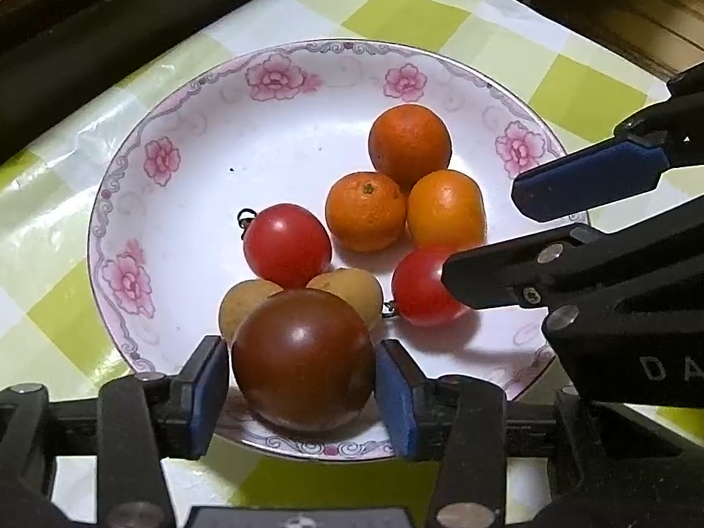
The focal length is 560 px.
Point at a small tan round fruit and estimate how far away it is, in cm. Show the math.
Pixel: (359, 283)
Endpoints: (328, 272), (382, 310)
Apparent size = sqrt((382 - 328)^2 + (310 - 272)^2) = 66 px
True size: about 2.2 cm
Distance = focal length * true size / apparent size = 560 * 2.2 / 66 = 18.7 cm
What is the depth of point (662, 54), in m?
0.714
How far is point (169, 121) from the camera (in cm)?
23.1
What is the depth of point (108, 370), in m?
0.195
